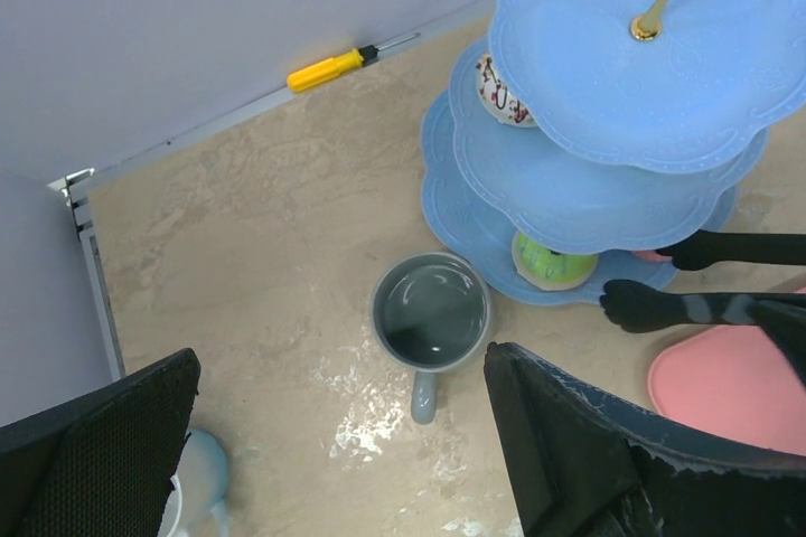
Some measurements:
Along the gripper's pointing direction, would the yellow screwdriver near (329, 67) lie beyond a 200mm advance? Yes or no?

Yes

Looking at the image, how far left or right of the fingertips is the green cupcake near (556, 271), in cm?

15.5cm right or so.

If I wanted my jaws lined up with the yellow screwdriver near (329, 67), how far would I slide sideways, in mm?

About 39mm left, I think.

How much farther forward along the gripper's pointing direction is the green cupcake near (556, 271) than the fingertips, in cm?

18.0cm from the fingertips.

